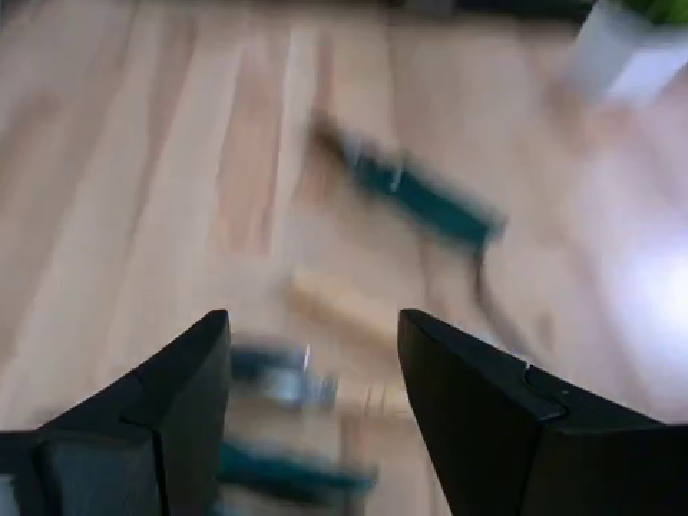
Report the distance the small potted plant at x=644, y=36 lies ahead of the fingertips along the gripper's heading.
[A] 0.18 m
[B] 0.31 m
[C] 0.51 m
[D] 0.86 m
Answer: B
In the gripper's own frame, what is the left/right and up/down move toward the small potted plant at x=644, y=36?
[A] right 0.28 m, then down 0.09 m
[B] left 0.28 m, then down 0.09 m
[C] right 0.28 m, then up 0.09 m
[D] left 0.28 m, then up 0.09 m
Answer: C
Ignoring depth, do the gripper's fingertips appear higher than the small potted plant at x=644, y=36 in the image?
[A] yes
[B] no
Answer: B
